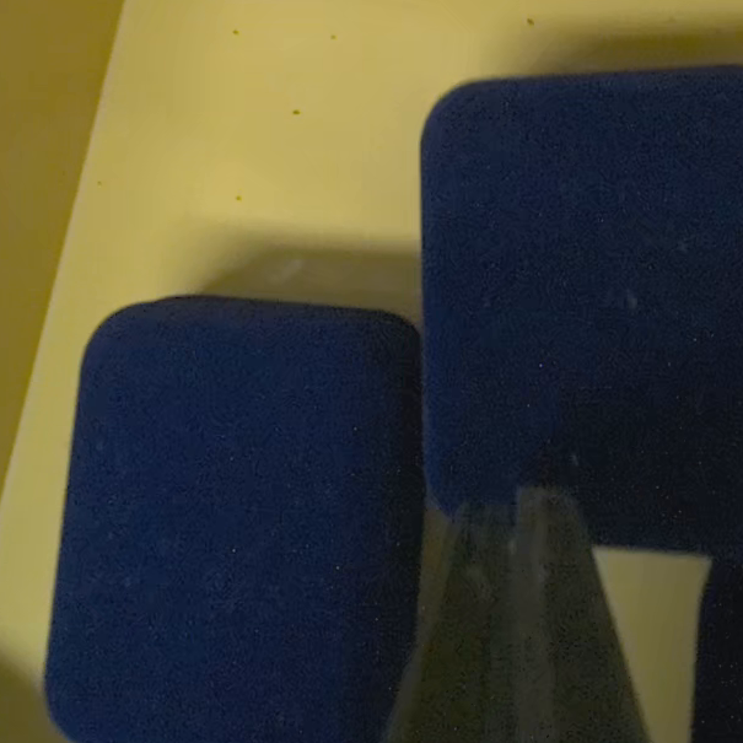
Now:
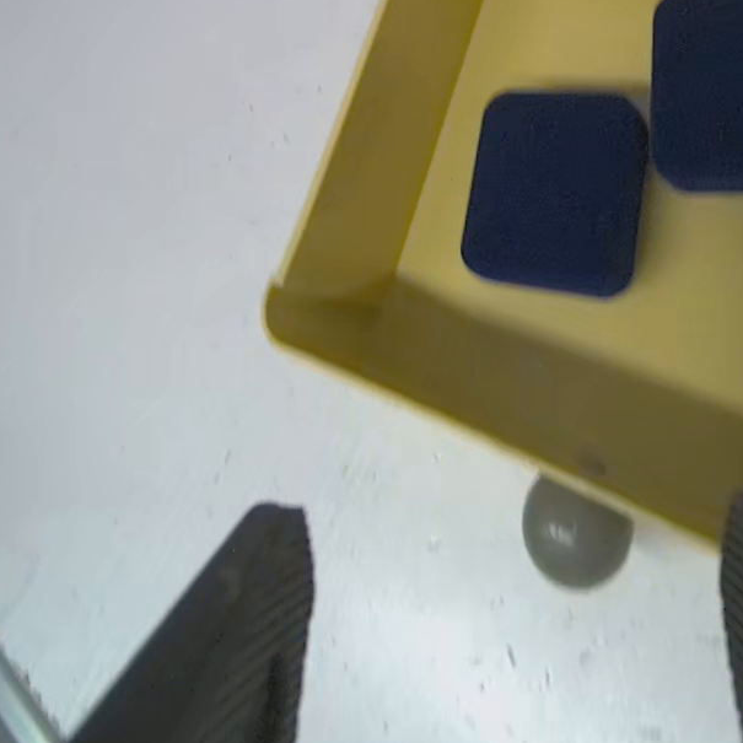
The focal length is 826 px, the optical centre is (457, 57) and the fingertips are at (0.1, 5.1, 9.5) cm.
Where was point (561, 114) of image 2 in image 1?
[239, 369]
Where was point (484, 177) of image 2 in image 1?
[81, 528]
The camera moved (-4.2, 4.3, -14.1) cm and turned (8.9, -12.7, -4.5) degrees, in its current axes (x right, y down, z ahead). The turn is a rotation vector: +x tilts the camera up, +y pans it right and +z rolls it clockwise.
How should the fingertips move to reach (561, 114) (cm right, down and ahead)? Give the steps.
Same point in image 1: (239, 369)
Lens distortion: small
Without the rotation = (239, 369) rotated by (-8.9, 12.7, 4.5) degrees = (389, 499)
Shift in y = 499 - 114 = 385 px
Pixels from centre = 499 - 57 = 442 px
Depth = (focal length · move down - pixels from centre · move ahead) / shift = (826 · 4.3 - 442 · (-14.1)) / 385 = (3551.8 - (-6232.2)) / 385 = 9784 / 385 = 25.4 cm
Right of the camera ≈ 3.2 cm
Down from the camera ≈ 1.6 cm
From the fingertips = (right, down, depth) - fingertips = (3.2, 1.6, 25.4) - (0.1, 5.1, 9.5) = (3.1, -3.5, 15.9) cm
Between the fingers? no
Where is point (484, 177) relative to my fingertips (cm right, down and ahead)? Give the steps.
Same point in image 1: (81, 528)
Lens distortion: small
Without the rotation = (81, 528) rotated by (-8.9, 12.7, 4.5) degrees = (218, 642)
Shift in y = 642 - 177 = 465 px
Pixels from centre = 642 - 57 = 585 px
Depth = (focal length · move down - pixels from centre · move ahead) / shift = (826 · 4.3 - 585 · (-14.1)) / 465 = (3551.8 - (-8248.5)) / 465 = 11800.3 / 465 = 25.4 cm
Right of the camera ≈ 0.8 cm
Down from the camera ≈ 3.5 cm
From the fingertips = (right, down, depth) - fingertips = (0.8, 3.5, 25.4) - (0.1, 5.1, 9.5) = (0.7, -1.6, 15.9) cm
Between the fingers? no
